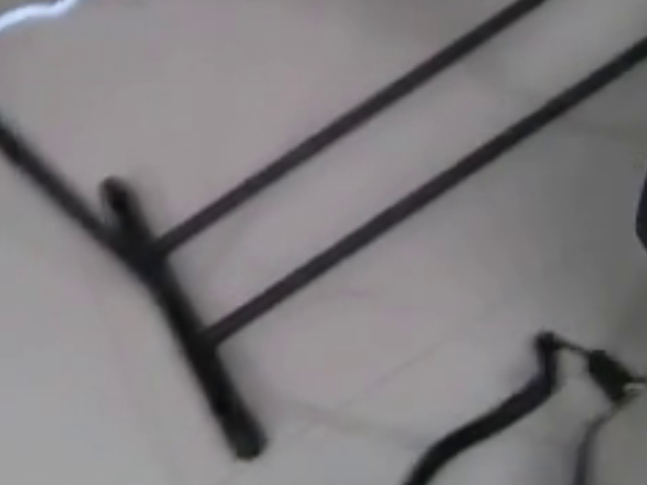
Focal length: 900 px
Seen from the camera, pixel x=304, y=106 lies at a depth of 1.123 m.
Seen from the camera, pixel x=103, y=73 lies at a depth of 1.253 m.
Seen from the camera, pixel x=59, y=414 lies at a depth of 1.017 m.
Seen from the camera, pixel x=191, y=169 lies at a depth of 1.126 m.
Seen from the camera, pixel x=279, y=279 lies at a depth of 1.016 m.
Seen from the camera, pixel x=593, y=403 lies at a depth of 0.864 m.
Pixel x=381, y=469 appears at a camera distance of 0.890 m.
